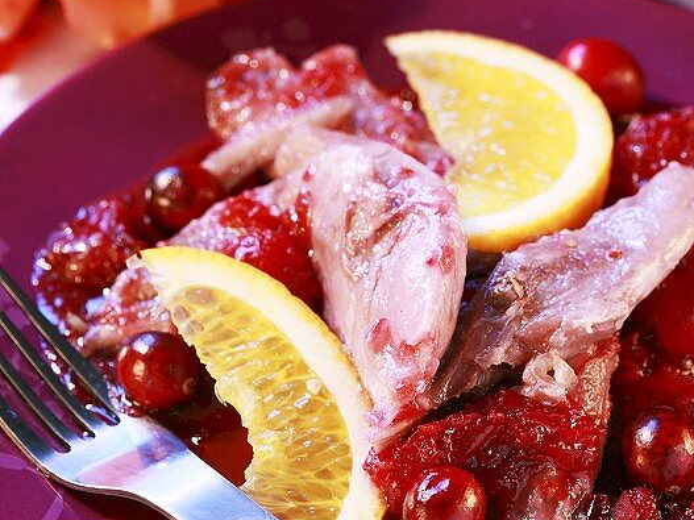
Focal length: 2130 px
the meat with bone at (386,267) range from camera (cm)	48.4
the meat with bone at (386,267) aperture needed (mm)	34
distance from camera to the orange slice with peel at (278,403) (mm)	471
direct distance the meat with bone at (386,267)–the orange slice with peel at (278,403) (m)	0.040
